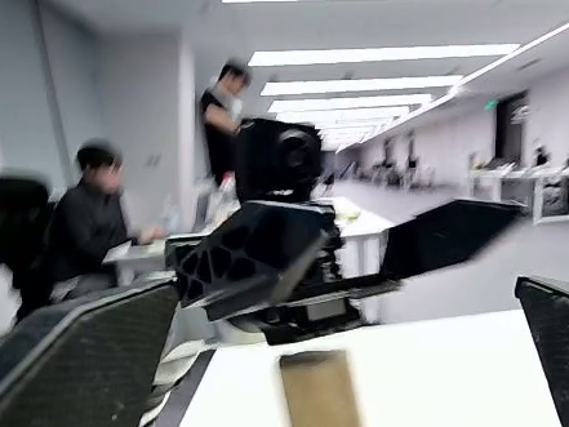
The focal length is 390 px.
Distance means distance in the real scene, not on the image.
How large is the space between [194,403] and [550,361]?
0.585 m

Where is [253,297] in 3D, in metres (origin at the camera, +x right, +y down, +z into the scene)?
(-0.011, 0.029, 0.137)

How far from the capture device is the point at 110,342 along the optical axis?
7.4 cm

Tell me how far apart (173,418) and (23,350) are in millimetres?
554

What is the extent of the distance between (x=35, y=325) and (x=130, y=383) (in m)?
0.021

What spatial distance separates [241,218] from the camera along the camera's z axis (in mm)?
143

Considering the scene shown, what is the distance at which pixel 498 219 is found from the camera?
14.4 centimetres

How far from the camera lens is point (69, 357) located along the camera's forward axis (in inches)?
2.51

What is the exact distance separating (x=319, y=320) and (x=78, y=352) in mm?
131

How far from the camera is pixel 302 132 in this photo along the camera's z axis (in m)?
0.206

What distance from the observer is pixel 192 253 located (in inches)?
6.21

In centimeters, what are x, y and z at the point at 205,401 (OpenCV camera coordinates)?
(-11.7, 27.9, 56.9)

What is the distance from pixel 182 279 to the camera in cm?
16.4

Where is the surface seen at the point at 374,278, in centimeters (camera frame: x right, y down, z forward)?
(4.3, 3.1, 18.2)

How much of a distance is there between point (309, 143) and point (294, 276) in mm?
92

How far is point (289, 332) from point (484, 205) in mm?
104

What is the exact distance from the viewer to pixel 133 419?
0.078 meters

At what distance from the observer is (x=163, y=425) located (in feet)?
1.718
